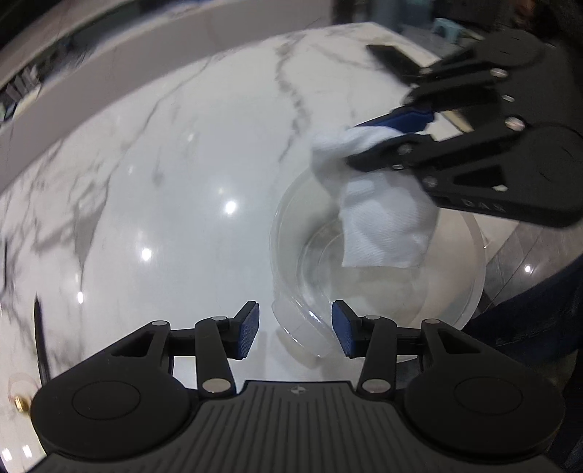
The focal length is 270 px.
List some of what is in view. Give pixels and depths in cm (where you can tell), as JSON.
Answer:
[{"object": "white marble table", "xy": [175, 189], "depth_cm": 28.7}, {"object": "white cloth", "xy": [386, 226], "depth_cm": 16.0}, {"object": "clear plastic bowl", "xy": [291, 254]}]

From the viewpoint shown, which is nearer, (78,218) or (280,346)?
(280,346)

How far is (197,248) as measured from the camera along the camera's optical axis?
10.08 inches

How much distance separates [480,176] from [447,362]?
3.18 inches

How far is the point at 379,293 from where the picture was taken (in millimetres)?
228

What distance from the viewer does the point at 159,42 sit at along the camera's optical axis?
3.007ft

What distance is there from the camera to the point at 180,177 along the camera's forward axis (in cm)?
29.4

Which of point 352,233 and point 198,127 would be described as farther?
point 198,127

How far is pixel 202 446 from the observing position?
0.04m

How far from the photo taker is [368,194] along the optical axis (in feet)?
0.54

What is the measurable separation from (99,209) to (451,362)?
0.37 metres

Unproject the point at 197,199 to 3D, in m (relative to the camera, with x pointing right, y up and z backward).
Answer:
(-0.109, 0.048, -0.281)

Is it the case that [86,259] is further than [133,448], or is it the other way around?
[86,259]

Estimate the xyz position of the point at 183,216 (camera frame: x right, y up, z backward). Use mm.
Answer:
(-121, 28, -272)

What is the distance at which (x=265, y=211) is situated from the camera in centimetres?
27.5

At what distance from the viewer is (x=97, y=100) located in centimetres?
94.7

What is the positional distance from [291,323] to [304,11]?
169.9 centimetres

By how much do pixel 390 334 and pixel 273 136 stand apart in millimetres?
288
